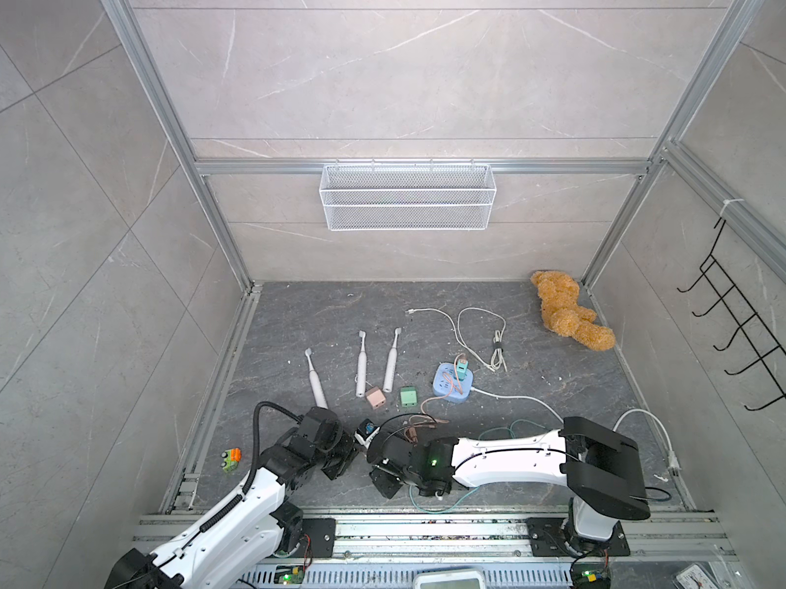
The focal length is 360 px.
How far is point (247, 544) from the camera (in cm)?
57.4
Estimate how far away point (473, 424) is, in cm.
92.1
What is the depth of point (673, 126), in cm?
85.4
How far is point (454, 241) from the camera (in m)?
1.130
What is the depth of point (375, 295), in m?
1.200
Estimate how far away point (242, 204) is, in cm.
103.8
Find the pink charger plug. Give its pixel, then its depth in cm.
(376, 398), 93.8 cm
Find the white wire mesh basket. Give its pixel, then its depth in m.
(353, 191), 0.874 m
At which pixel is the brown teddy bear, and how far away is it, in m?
(559, 293), 1.084 m
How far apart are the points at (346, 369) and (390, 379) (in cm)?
13.6
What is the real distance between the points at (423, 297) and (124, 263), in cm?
79.0
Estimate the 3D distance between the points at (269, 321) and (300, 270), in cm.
21.4
